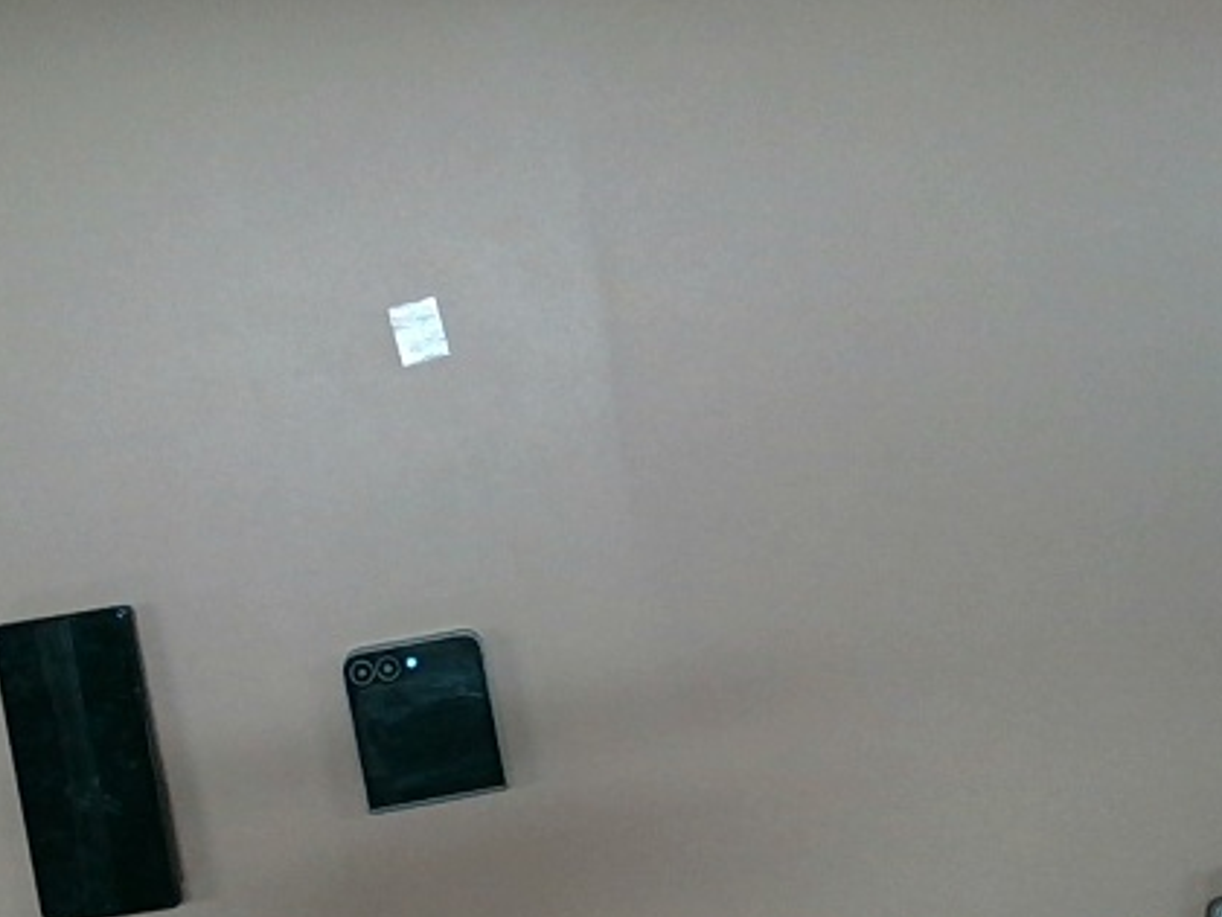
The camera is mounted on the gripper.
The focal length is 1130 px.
Q1. If you measured the black flip phone @ x=71, y=671 with a tape, what would you get along its longest side?
A1. 0.156 m.

Q2. open gripper how much for the black flip phone @ x=71, y=671?
A2. Looks like 0.073 m.

